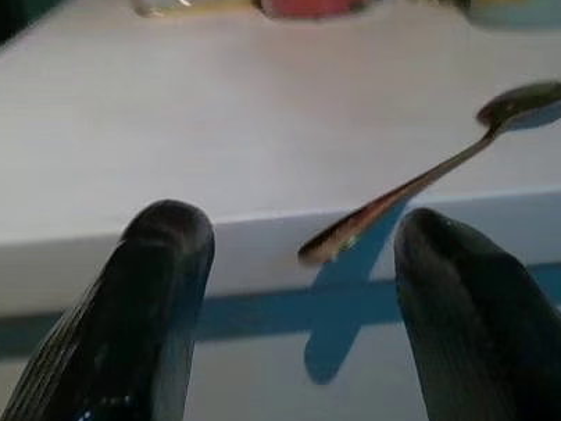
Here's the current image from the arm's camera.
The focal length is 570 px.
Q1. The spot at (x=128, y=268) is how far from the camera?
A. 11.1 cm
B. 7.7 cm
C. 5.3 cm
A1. B

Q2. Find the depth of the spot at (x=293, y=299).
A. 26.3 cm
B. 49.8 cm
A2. A

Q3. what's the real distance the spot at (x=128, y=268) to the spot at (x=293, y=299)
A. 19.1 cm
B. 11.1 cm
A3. A

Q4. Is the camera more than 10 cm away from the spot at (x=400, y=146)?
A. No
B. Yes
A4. B

